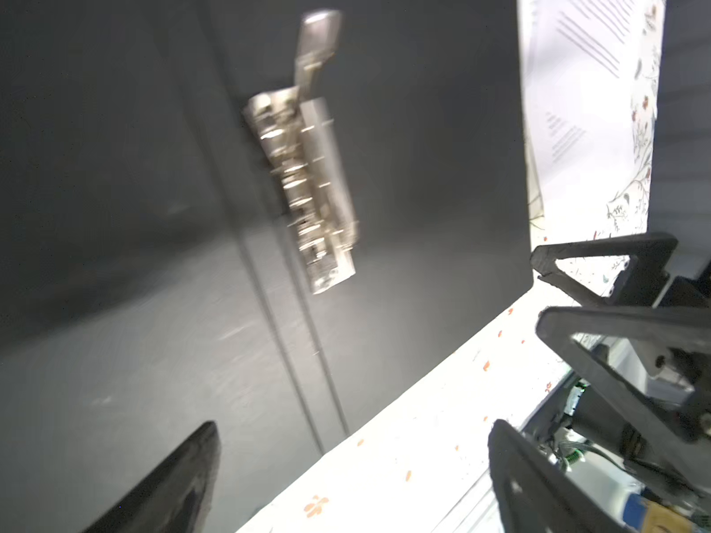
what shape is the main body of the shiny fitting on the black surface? long and narrow
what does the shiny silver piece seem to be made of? shiny metal
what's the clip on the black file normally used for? it holds loose papers in place inside the file.
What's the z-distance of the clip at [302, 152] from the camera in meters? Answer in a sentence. Its depth is about 0.161 m.
